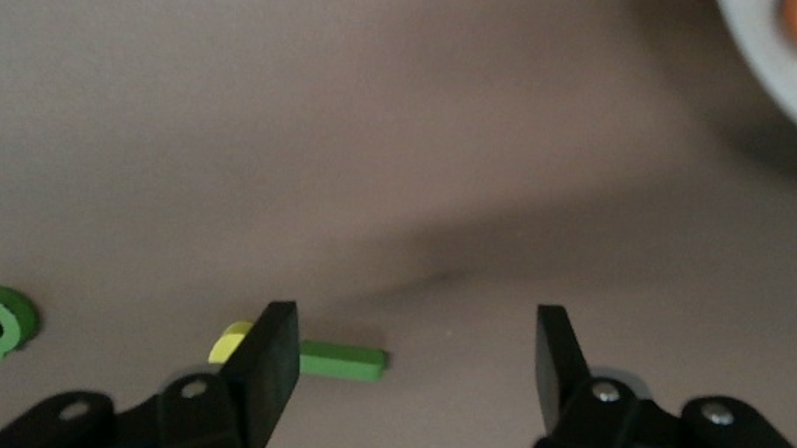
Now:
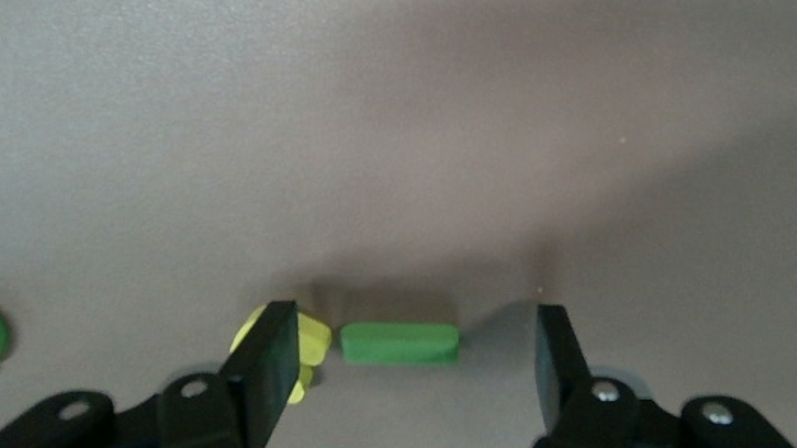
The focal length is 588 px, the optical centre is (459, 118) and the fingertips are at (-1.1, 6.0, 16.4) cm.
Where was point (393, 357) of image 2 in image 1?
[333, 371]
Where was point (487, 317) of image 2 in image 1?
[408, 342]
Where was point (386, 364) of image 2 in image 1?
[327, 374]
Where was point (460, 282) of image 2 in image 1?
[392, 308]
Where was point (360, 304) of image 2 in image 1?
[312, 325]
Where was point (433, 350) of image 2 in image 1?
[363, 368]
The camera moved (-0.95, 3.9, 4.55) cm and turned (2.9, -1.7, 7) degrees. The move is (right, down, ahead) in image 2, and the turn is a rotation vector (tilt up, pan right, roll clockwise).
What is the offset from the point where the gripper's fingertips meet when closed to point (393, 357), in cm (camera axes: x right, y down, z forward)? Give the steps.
In image 1: (333, 371)
Lens distortion: small
With the camera's turn undone = (333, 371) rotated by (-2.9, 1.7, -7) degrees = (382, 418)
Shift in y = 418 - 357 = 61 px
Pixels from centre = 418 - 118 = 300 px
Depth = (focal length × move down - pixels from centre × move ahead) / shift = (588 × 3.9 - 300 × 4.55) / 61 = (2293.2 - 1365) / 61 = 928.2 / 61 = 15.2 cm
Right of the camera = (x - centre x) × depth / focal length = (393 - 459) × 15.2 / 588 = -1.7 cm
Down from the camera = (y - centre y) × depth / focal length = (357 - 118) × 15.2 / 588 = 6.2 cm
From the fingertips = (right, down, depth) - fingertips = (-1.7, 6.2, 15.2) - (-1.1, 6.0, 16.4) = (-0.6, 0.2, -1.2) cm
Is that point where the fingertips would close? yes
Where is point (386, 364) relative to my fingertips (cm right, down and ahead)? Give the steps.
In image 1: (327, 374)
Lens distortion: small
With the camera's turn undone = (327, 374) rotated by (-2.9, 1.7, -7) degrees = (377, 422)
Shift in y = 422 - 364 = 58 px
Pixels from centre = 422 - 118 = 304 px
Depth = (focal length × move down - pixels from centre × move ahead) / shift = (588 × 3.9 - 304 × 4.55) / 58 = (2293.2 - 1383.2) / 58 = 910 / 58 = 15.7 cm
Right of the camera = (x - centre x) × depth / focal length = (386 - 459) × 15.7 / 588 = -1.9 cm
Down from the camera = (y - centre y) × depth / focal length = (364 - 118) × 15.7 / 588 = 6.6 cm
From the fingertips = (right, down, depth) - fingertips = (-1.9, 6.6, 15.7) - (-1.1, 6.0, 16.4) = (-0.8, 0.6, -0.7) cm
Is that point where the fingertips would close? yes
